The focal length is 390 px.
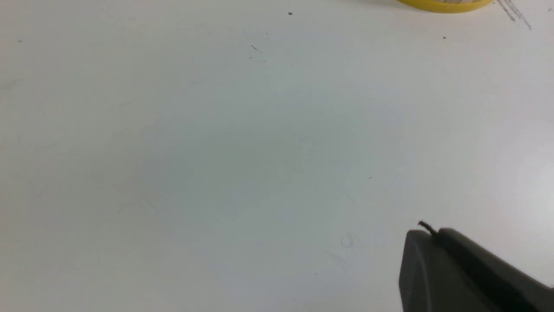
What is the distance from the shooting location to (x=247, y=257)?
0.325m

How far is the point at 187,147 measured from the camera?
35.7cm

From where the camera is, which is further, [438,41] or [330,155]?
[438,41]

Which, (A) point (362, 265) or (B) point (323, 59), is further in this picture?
(B) point (323, 59)

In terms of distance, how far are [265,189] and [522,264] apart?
0.792 feet

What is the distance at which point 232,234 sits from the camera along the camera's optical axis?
33.1 centimetres

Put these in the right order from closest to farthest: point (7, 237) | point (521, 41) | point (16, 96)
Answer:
1. point (7, 237)
2. point (16, 96)
3. point (521, 41)

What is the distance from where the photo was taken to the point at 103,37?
0.392 m

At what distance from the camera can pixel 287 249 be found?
0.332 m

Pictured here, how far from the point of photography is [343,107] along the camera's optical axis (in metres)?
0.392

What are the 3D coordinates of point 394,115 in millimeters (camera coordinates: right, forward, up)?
(117, 396, 45)

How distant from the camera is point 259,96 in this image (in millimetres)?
386

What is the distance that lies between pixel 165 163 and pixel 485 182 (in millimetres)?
303

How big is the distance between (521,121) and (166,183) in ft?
1.198

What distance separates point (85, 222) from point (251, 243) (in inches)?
5.38

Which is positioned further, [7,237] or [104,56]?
[104,56]

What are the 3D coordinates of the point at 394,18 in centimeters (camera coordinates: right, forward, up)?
(13.2, 44.6, 16.2)

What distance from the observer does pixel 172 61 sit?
39.1cm

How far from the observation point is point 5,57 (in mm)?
372

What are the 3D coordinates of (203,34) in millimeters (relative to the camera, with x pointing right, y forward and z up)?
(-78, 407, 131)

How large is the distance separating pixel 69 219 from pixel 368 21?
36.0 centimetres

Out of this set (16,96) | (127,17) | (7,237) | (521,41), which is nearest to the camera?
(7,237)

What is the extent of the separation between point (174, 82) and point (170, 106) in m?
0.027
